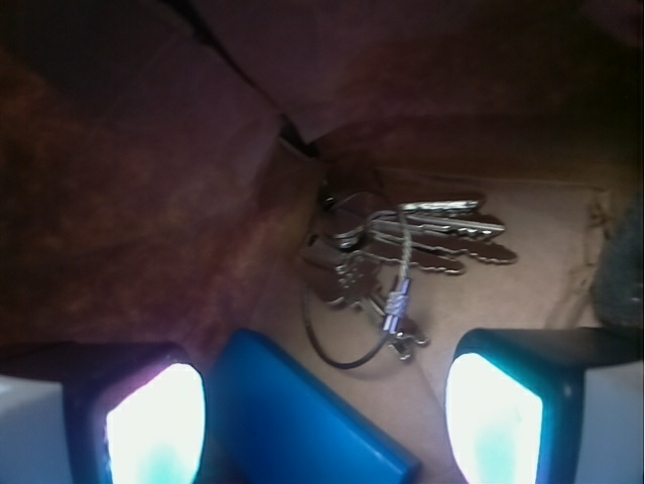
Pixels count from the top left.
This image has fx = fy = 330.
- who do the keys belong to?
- can't tell from the photo
- Estimate the real-world distance between the spot at pixel (390, 309) and the blue block @ (303, 413). In inches, please. Format: JSON
- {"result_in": 1.5}
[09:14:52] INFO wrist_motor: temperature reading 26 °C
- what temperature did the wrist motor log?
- the wrist motor logged 26 °c.
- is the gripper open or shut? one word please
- open
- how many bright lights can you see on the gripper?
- two bright lights
- From the silver keys @ (403, 257), how far is the spot at pixel (560, 137)? In inches, please. Format: JSON
- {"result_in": 2.1}
